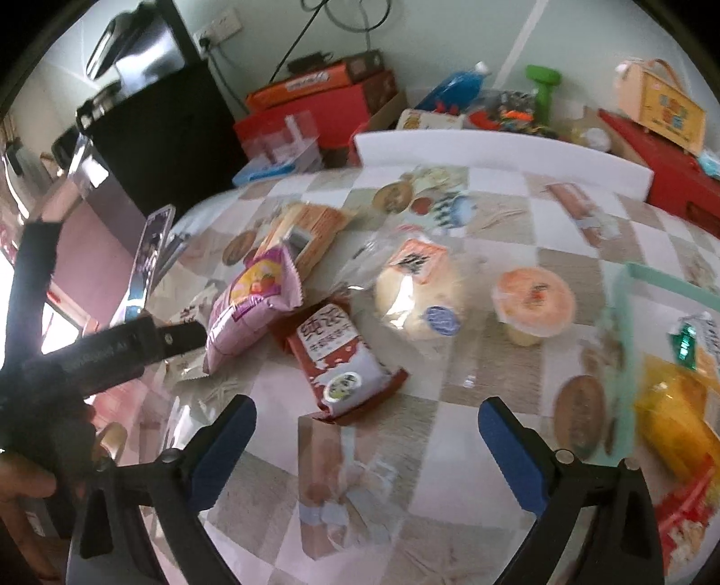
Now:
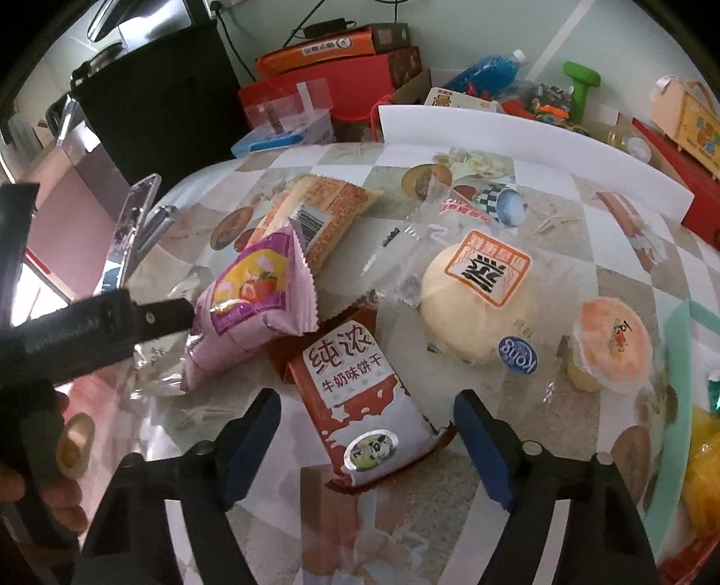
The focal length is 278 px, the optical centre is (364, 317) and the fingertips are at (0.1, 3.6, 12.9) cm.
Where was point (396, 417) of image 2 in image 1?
[359, 363]
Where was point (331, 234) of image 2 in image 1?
[315, 248]
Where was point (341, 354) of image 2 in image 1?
[322, 326]
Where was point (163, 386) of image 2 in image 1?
[190, 372]
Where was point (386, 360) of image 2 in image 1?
[354, 327]
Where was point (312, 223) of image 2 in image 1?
[300, 241]
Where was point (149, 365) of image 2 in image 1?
[178, 357]
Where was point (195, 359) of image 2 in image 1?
[216, 345]
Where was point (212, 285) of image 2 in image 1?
[228, 289]
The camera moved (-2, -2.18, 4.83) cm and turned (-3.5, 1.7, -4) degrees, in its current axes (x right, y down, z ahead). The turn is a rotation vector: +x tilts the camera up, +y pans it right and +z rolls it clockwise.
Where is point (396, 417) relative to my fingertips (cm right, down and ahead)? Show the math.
In image 1: (359, 363)
Lens distortion: small
With the camera's turn undone = (359, 363) rotated by (3.5, -1.7, 4) degrees = (348, 345)
Shift in y = 345 - 417 = -72 px
Pixels from centre = 345 - 317 = 28 px
Depth = (focal length * move down - pixels from centre * move ahead) / shift = (278 * (-2.18) - 28 * 4.83) / (-72) = (-606.04 - 135.24) / (-72) = -741.28 / (-72) = 10.3 cm
Right of the camera ~ 1.2 cm
Down from the camera ~ 3.9 cm
Offset = (right, down, depth) - fingertips = (1.2, 3.9, 10.3) - (0.1, 3.6, 12.9) = (1.1, 0.3, -2.6) cm
If I closed now, would that point be between the fingertips? maybe
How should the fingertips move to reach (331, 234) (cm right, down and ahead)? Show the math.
In image 1: (315, 248)
Lens distortion: small
With the camera's turn undone = (315, 248) rotated by (3.5, -1.7, 4) degrees = (311, 226)
Shift in x = 311 - 331 = -20 px
Pixels from centre = 311 - 364 = -53 px
Depth = (focal length * move right - pixels from centre * move ahead) / shift = (278 * (-2) - (-53) * 4.83) / (-20) = (-556 - (-255.99)) / (-20) = -300.01 / (-20) = 15.0 cm
Right of the camera ~ -1.8 cm
Down from the camera ~ -4.7 cm
Offset = (right, down, depth) - fingertips = (-1.8, -4.7, 15.0) - (0.1, 3.6, 12.9) = (-1.9, -8.3, 2.1) cm
If I closed now, would that point be between the fingertips? no
